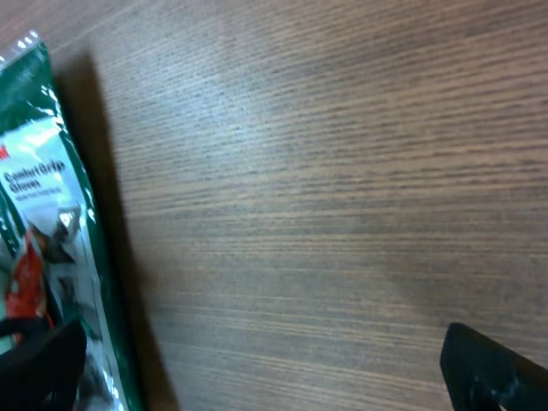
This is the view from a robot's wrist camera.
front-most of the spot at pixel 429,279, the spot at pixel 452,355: the spot at pixel 452,355
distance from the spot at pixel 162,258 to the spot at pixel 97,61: 11.8 cm
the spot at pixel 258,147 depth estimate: 17.1 cm
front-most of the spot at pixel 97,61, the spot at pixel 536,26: the spot at pixel 536,26
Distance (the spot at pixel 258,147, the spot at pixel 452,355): 11.4 cm
